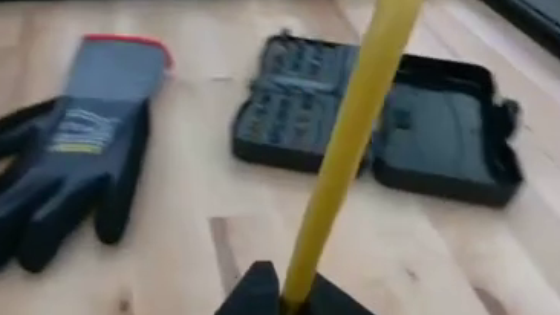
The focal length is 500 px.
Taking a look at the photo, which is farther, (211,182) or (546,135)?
(546,135)

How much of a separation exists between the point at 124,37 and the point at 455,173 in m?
0.261

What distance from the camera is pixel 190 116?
36.3 cm

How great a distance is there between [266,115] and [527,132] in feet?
0.663

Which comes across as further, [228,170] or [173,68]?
[173,68]

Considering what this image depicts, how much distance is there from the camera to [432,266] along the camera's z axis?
276 millimetres

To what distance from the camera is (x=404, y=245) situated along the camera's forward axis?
28.7 cm

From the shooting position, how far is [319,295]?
0.088m

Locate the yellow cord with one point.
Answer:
(357, 123)

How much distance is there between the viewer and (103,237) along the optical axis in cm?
25.3

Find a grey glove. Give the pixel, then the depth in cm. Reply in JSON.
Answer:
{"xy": [54, 155], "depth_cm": 29.4}

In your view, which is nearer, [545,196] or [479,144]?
[545,196]

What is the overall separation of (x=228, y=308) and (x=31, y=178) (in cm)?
23.2

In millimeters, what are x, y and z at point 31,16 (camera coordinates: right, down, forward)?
(-237, -134, 465)

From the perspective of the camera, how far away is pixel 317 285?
0.092 m

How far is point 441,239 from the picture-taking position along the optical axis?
294 millimetres

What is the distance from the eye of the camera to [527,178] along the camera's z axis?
34.8cm

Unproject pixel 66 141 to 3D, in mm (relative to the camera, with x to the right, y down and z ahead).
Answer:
(-135, -10, 304)

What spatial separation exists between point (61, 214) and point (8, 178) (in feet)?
0.142
